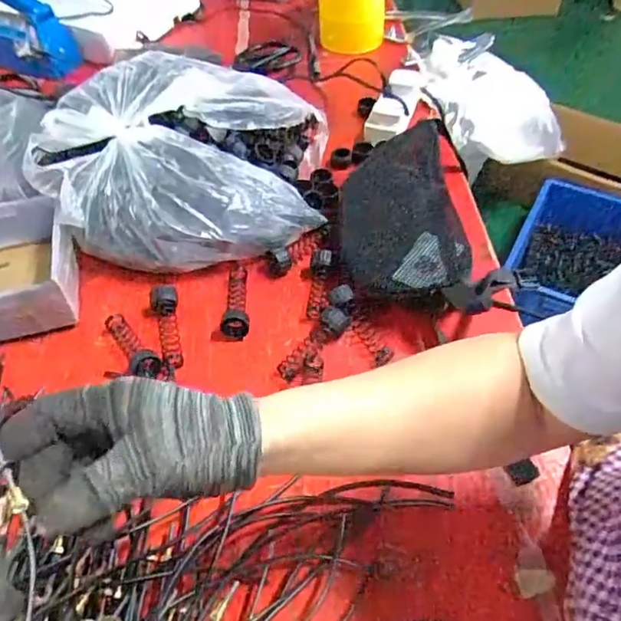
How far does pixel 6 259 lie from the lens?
0.704m

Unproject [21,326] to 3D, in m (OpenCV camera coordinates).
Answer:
(-0.315, 0.017, 0.609)

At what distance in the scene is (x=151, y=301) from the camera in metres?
0.641

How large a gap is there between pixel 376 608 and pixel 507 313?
0.339 metres

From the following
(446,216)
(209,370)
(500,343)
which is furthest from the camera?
(446,216)

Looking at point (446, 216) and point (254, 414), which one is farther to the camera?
point (446, 216)

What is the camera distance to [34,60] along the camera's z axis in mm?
969

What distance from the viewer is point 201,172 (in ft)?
2.097

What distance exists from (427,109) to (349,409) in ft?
2.203

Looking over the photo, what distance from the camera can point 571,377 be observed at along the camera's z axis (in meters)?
0.332

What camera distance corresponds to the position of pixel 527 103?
1.489 meters

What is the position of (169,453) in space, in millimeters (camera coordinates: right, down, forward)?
(-70, 71, 278)

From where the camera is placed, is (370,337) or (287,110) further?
(287,110)

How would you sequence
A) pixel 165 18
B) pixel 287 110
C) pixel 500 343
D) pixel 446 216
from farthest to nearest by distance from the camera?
pixel 165 18
pixel 287 110
pixel 446 216
pixel 500 343

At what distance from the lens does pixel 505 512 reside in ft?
1.606

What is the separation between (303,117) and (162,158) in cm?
24.1

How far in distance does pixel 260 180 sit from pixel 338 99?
0.302 metres

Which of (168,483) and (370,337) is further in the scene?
(370,337)

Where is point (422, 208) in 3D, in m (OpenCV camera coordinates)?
(0.135, -0.124, 0.675)

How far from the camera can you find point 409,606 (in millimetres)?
439

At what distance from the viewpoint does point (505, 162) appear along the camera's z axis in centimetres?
165.4

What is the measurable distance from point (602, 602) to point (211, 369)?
39.8 cm

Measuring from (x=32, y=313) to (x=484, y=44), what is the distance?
85.7cm
